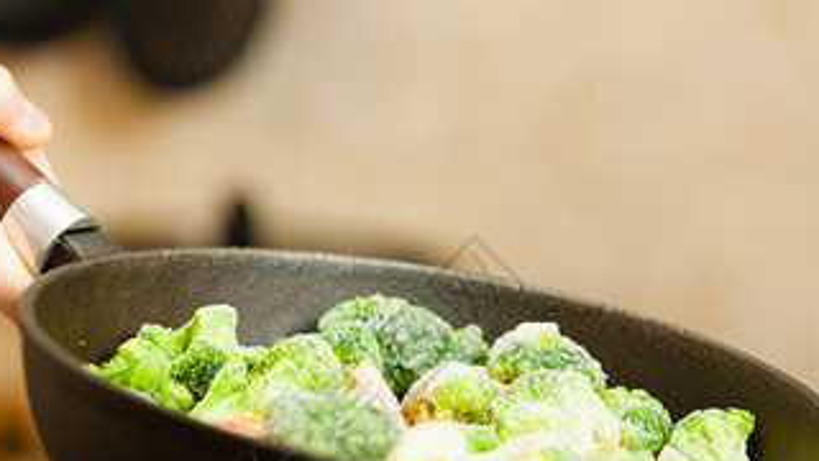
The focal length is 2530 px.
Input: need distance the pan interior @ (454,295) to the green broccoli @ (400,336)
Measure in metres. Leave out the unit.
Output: 0.072
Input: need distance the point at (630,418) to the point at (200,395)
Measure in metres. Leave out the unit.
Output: 0.143
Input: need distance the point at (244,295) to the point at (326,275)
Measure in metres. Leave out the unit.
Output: 0.033
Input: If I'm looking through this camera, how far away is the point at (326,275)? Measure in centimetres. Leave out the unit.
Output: 92.3
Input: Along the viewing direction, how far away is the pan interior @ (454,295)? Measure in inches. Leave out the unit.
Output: 36.5
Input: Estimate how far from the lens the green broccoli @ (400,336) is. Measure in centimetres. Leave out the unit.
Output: 85.9
